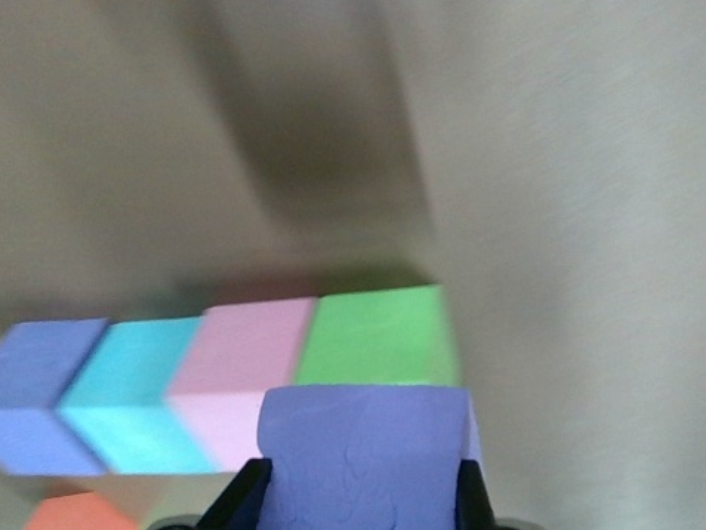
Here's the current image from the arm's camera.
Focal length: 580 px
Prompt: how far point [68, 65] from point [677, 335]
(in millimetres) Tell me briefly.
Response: It's about 290 mm.

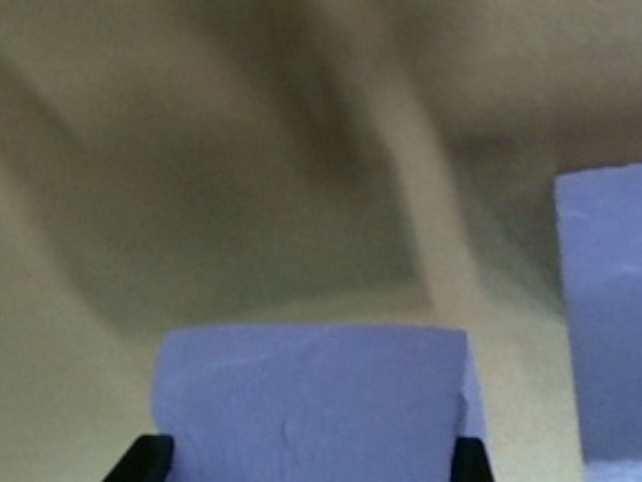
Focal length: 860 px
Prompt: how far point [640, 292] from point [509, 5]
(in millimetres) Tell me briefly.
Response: It's about 55 mm.

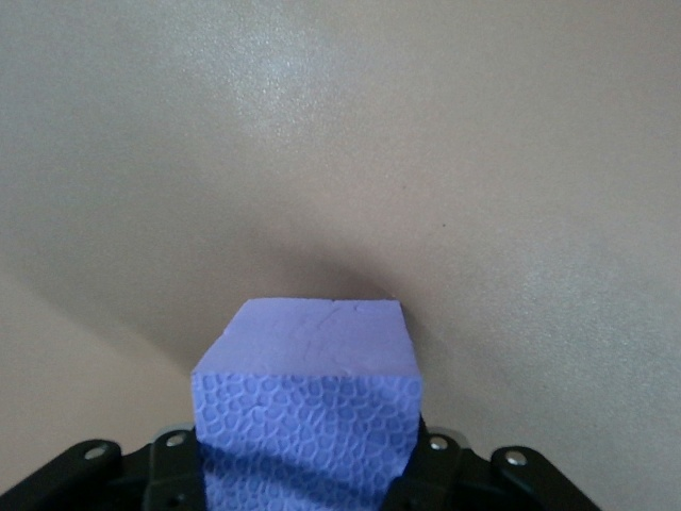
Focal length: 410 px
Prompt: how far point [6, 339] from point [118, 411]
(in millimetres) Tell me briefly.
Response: It's about 59 mm.

